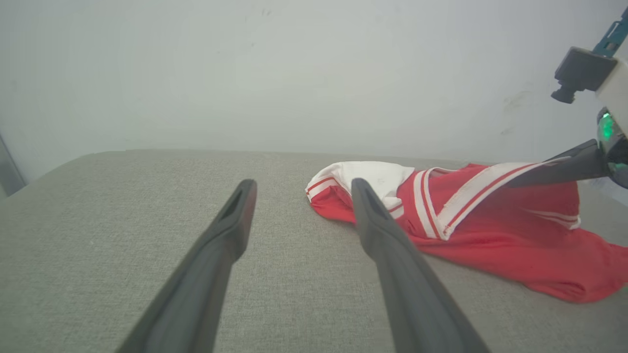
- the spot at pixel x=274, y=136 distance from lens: 66.9 centimetres
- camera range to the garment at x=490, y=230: 26.1 centimetres
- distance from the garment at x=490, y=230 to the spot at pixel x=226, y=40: 61.0 centimetres
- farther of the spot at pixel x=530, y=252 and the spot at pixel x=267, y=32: the spot at pixel x=267, y=32
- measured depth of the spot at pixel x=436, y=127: 71.5 centimetres
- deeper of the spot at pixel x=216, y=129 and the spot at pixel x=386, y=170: the spot at pixel x=216, y=129
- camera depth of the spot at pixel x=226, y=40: 54.9 centimetres
